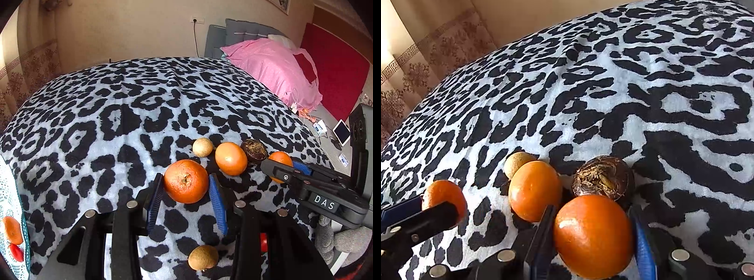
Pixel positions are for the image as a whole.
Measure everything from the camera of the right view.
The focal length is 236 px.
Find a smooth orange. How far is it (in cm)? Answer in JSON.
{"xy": [593, 237], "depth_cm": 9.4}
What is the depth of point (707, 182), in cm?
13.9
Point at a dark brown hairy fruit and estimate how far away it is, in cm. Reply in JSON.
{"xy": [603, 179], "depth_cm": 13.9}
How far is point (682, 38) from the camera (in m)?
0.253
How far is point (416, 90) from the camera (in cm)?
82.6
